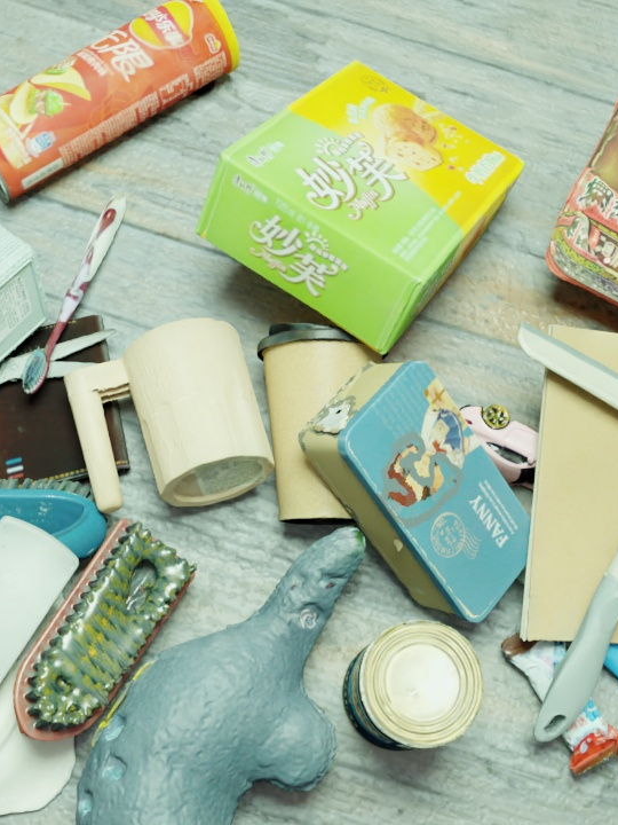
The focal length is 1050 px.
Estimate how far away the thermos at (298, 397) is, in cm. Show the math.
Edge pixels: (318, 324), (318, 522)
Physical size across the view ~ 13.7 cm
Size in the image = 522 - 324 = 198 px
Distance from the camera = focal length * physical size / size in the image = 1050 * 13.7 / 198 = 72.7 cm
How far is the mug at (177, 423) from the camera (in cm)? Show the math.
Edge pixels: (152, 328), (203, 506)
Physical size across the view ~ 12.5 cm
Size in the image = sqrt((203 - 152)**2 + (506 - 328)**2) = 185 px
Distance from the camera = focal length * physical size / size in the image = 1050 * 12.5 / 185 = 70.9 cm
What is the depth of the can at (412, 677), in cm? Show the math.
Edge pixels: (342, 687), (482, 687)
Physical size across the view ~ 8.8 cm
Size in the image = 482 - 342 = 140 px
Distance from the camera = focal length * physical size / size in the image = 1050 * 8.8 / 140 = 66.0 cm
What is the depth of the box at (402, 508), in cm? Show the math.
Edge pixels: (346, 385), (505, 592)
Physical size across the view ~ 17.2 cm
Size in the image = sqrt((505 - 346)**2 + (592 - 385)**2) = 261 px
Distance from the camera = focal length * physical size / size in the image = 1050 * 17.2 / 261 = 69.2 cm
